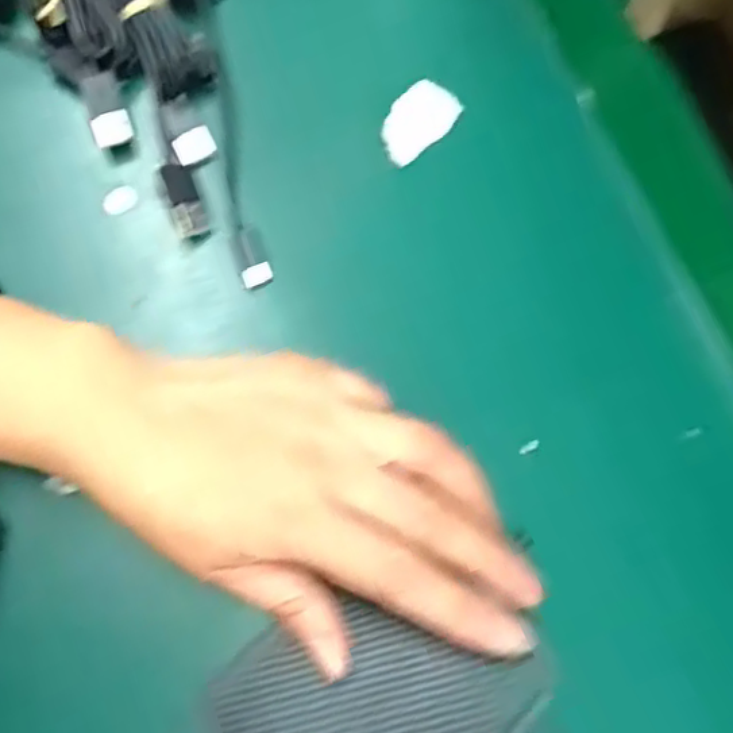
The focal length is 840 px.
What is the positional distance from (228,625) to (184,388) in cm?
8.9

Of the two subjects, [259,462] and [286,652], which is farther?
[286,652]

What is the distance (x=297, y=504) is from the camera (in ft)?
0.90

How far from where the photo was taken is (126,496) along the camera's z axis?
27.3 cm

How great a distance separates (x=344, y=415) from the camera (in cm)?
28.9

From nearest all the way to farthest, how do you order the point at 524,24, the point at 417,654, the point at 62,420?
the point at 62,420
the point at 417,654
the point at 524,24

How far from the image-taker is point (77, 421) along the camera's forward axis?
0.897 ft

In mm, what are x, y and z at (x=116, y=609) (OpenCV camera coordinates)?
(-92, 88, 313)

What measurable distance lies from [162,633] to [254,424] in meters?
0.09

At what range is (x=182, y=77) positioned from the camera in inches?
13.45

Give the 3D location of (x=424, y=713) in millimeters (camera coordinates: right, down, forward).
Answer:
(18, 113, 295)

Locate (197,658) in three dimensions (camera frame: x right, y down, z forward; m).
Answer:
(-0.061, 0.103, 0.311)

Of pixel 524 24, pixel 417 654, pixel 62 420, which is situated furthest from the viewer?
pixel 524 24

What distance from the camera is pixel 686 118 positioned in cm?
40.6

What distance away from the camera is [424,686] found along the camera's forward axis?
29.7 centimetres

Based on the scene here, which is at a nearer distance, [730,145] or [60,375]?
[60,375]

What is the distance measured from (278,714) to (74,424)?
12.3cm

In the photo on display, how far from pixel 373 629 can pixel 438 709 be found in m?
0.03

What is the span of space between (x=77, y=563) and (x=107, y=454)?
6.3 cm

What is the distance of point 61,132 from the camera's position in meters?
0.35

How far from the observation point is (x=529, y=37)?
38.6 cm

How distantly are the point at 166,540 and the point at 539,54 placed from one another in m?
0.27

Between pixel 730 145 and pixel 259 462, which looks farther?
pixel 730 145
